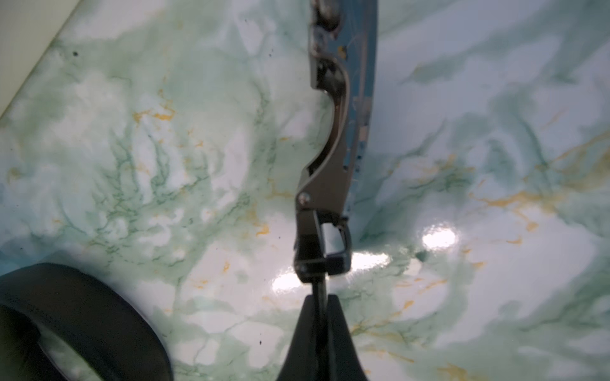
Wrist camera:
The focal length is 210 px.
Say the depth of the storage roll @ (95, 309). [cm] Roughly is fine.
15 cm
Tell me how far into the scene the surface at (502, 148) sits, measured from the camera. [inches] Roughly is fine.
4 in
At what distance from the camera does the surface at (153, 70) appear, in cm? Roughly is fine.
11 cm
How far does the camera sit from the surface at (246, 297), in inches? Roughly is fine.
5 in
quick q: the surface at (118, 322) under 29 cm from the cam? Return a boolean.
True
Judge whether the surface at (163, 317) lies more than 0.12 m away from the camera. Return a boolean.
True
